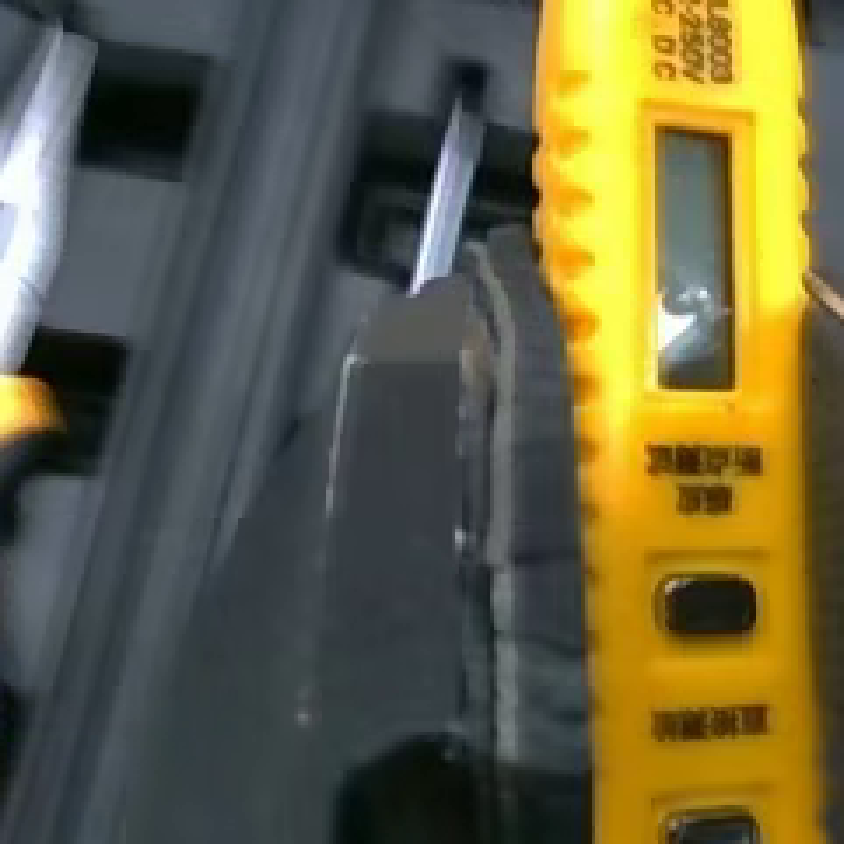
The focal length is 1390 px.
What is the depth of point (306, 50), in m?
0.233
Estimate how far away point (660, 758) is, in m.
0.084
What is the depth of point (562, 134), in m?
0.094
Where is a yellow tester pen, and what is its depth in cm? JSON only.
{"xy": [670, 222], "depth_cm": 9.1}
